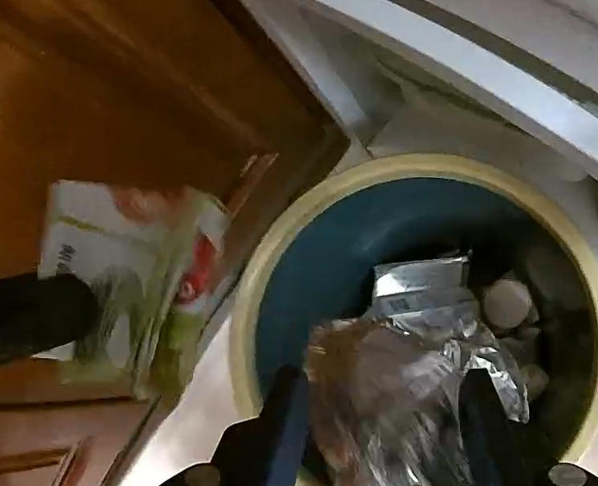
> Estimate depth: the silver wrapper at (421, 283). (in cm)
37.4
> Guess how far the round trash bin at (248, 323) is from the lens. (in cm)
31.8
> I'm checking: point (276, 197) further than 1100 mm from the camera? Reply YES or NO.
NO
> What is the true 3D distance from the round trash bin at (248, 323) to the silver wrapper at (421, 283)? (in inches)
5.6
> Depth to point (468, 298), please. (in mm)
361
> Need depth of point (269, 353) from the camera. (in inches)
13.5
